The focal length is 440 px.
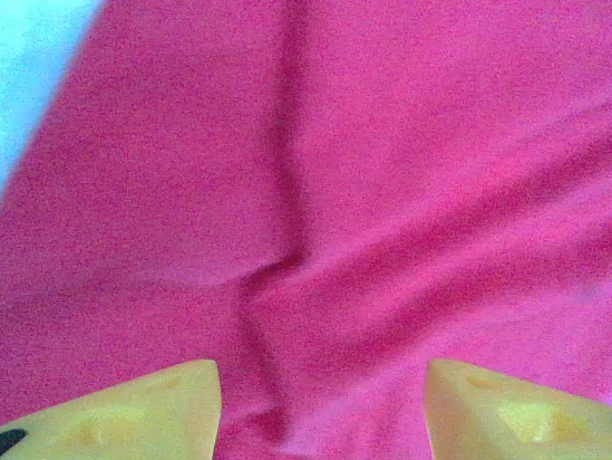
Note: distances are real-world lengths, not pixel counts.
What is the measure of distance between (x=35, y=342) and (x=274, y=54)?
0.099 metres

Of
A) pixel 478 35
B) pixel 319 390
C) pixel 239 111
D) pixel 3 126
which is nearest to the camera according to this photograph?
pixel 3 126

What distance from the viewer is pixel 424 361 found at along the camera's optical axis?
19.0 centimetres

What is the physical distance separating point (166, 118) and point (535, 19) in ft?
0.446

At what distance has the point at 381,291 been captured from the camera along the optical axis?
166 mm

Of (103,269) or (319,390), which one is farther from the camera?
(319,390)

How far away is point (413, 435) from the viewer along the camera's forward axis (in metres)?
0.207

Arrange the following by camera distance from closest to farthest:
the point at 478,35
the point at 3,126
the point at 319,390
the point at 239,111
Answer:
the point at 3,126
the point at 239,111
the point at 478,35
the point at 319,390

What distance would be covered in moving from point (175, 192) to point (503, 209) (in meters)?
0.134

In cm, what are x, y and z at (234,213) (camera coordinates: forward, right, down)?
(12.9, -2.1, -0.5)

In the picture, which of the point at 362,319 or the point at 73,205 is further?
the point at 362,319

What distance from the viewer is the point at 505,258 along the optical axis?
0.634 ft

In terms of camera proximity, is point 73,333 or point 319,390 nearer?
point 73,333

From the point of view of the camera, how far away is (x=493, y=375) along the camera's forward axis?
8.1 centimetres

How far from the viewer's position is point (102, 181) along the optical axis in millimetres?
110

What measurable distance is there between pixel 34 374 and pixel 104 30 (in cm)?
9.0

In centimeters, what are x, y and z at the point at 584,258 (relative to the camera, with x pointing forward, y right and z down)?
(21.4, 14.0, 1.4)

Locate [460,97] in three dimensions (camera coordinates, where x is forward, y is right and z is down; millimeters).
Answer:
(153, 55, -47)

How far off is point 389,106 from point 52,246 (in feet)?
0.344

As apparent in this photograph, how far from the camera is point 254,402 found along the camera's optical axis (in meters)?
0.156

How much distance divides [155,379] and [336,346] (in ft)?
0.305

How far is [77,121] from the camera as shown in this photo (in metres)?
0.103

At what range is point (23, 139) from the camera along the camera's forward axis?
100 millimetres
